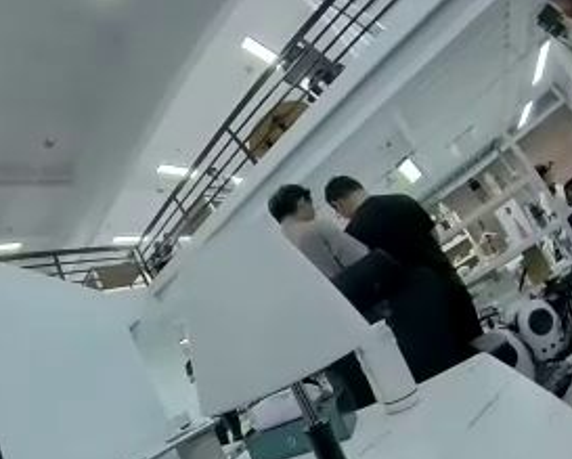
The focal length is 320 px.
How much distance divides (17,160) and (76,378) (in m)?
4.03

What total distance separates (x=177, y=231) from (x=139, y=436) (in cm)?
314.6

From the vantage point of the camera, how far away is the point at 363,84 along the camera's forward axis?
315.4 cm

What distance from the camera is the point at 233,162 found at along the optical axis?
13.961 ft

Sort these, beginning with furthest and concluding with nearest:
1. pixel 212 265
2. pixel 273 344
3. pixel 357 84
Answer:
pixel 357 84 → pixel 212 265 → pixel 273 344

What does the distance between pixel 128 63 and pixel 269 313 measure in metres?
4.89

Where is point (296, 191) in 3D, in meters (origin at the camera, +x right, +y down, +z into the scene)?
(0.054, -0.189, 1.712)

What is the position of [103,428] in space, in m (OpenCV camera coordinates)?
(-1.135, 1.291, 1.555)

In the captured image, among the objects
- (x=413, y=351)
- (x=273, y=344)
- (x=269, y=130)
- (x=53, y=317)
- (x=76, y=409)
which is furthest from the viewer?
(x=269, y=130)

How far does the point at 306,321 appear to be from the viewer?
284 mm

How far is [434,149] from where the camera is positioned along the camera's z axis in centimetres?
405.6

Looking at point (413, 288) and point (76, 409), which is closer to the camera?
point (413, 288)

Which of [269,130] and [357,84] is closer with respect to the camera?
[357,84]

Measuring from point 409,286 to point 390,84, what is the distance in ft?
7.78

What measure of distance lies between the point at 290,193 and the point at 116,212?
4.69 m

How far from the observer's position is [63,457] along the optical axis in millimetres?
1205

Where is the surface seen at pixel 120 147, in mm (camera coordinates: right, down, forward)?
(-2579, -1487, 4887)

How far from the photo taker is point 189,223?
4.41 meters

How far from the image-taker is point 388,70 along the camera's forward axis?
9.963 feet

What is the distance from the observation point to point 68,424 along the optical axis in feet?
4.53

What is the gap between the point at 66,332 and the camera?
6.064 feet

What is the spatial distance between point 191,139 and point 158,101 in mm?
778

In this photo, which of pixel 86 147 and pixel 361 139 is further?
pixel 86 147
